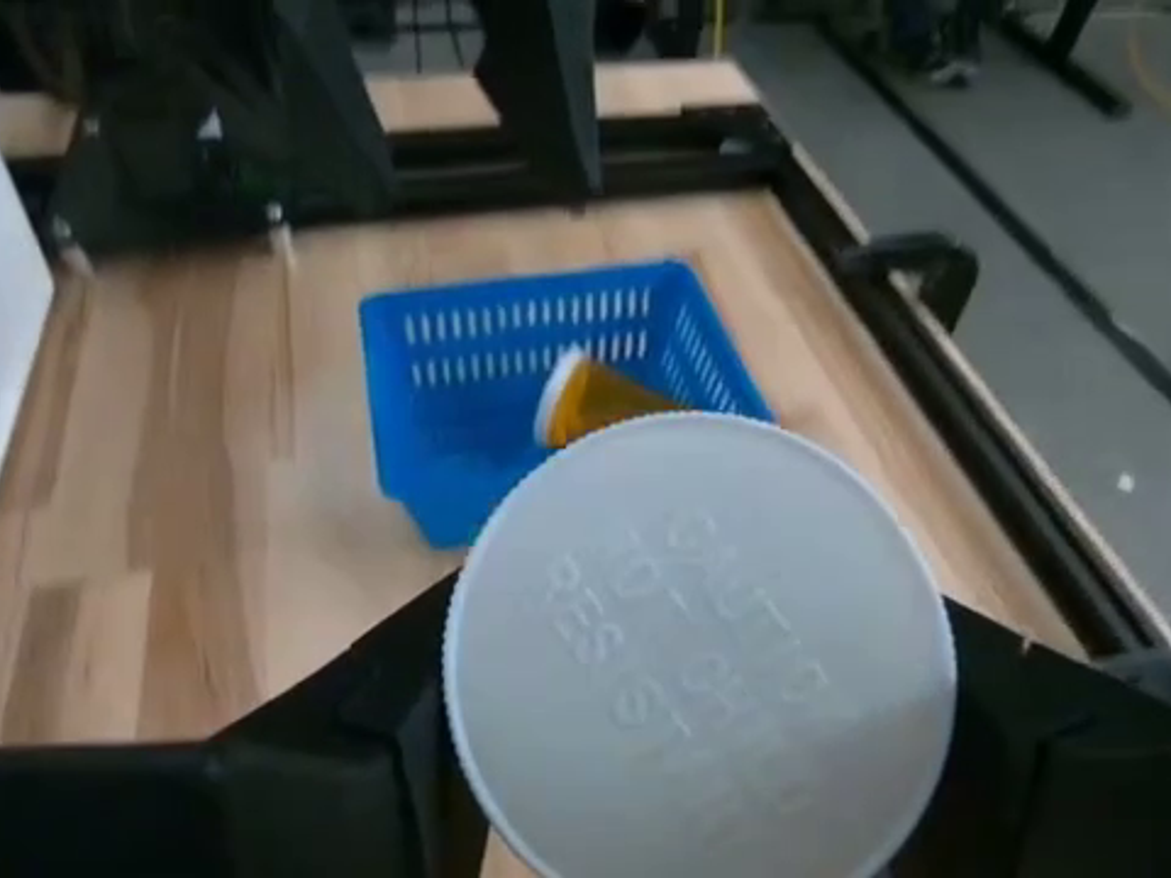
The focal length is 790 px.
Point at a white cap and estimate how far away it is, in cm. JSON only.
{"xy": [701, 647], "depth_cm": 6.8}
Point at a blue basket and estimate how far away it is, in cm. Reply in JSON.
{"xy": [469, 340], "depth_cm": 37.4}
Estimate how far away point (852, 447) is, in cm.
38.5
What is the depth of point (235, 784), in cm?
3.7
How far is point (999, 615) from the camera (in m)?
0.329
